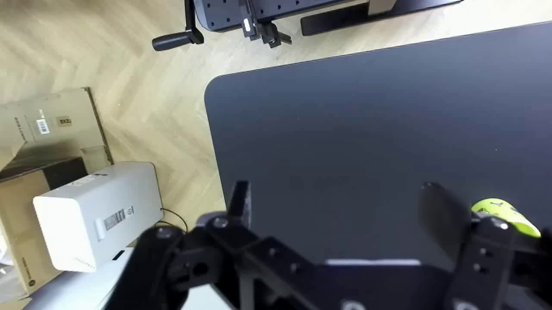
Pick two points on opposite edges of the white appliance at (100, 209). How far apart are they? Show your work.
Actual span ≈ 37.5 cm
Opposite edges: (86, 176), (118, 252)
Apparent span = √((118 - 86)² + (252 - 176)²) = 82 px
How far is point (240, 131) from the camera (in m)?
0.715
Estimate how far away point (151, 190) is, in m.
1.657
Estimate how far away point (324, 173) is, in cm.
69.2
